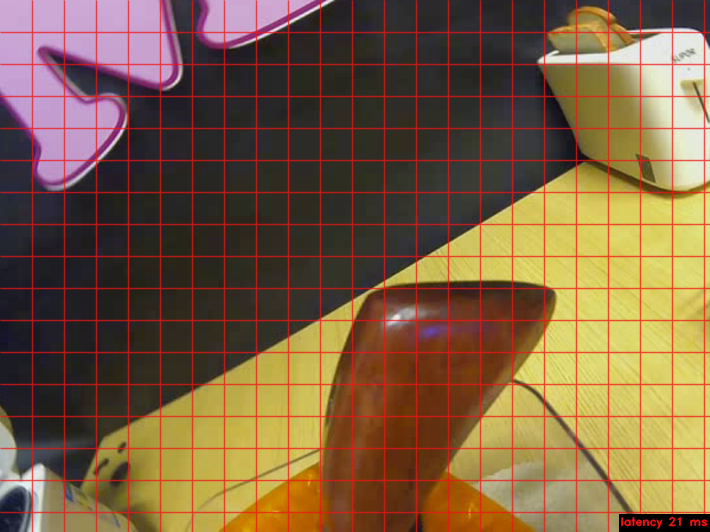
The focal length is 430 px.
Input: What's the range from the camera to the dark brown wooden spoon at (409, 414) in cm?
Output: 6.7 centimetres.
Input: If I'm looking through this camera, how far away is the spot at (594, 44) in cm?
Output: 30.3 centimetres.
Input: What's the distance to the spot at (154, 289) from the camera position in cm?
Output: 42.5 centimetres.
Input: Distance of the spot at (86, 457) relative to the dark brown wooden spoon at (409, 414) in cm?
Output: 77.3 centimetres.
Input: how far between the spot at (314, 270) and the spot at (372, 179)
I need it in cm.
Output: 13.3 centimetres.
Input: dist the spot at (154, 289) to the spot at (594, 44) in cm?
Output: 53.7 centimetres.
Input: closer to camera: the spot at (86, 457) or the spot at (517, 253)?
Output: The spot at (517, 253).
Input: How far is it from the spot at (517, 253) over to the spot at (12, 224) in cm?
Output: 52.0 centimetres.
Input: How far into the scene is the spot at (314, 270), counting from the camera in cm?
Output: 47.3 centimetres.
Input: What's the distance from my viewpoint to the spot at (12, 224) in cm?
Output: 32.3 centimetres.
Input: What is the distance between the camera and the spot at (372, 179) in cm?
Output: 42.3 centimetres.
